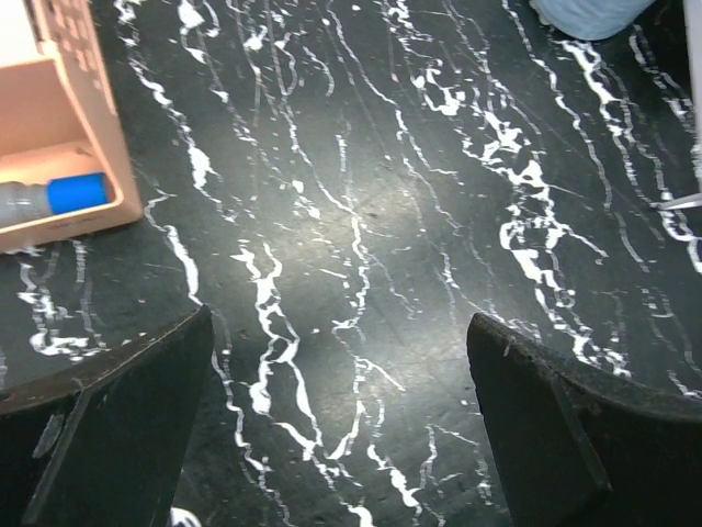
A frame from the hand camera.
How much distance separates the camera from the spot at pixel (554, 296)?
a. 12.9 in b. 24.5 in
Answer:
a. 12.9 in
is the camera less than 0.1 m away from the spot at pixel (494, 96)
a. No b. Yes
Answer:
a. No
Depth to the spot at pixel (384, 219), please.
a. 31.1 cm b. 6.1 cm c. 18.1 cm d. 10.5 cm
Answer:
a. 31.1 cm
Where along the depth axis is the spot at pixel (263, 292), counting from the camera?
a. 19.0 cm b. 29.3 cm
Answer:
b. 29.3 cm
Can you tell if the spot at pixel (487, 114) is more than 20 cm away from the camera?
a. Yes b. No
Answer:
a. Yes
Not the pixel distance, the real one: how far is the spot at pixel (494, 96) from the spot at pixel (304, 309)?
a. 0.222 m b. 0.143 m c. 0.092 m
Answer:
a. 0.222 m
